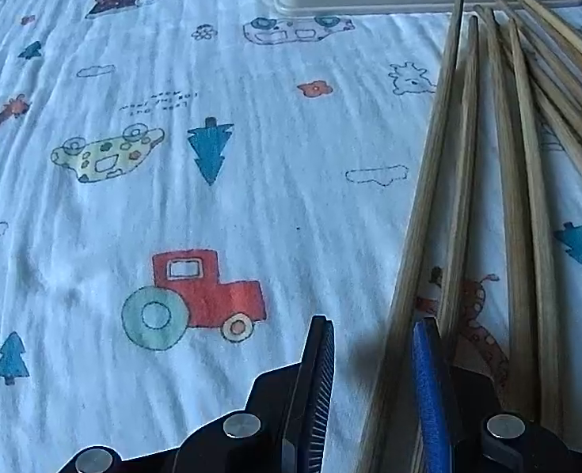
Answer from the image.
Pixel (439, 237) sits 6.1 inches from the camera.
Seen from the camera, pixel (404, 36) lies further off than pixel (334, 281) by about 2.9 inches.
Pixel (446, 388) is at a depth of 3.4 inches.
Judging by eye, pixel (493, 20) is 8.2 inches from the camera.
Of the two, pixel (79, 131) and pixel (110, 442), the one nearest the camera is pixel (110, 442).
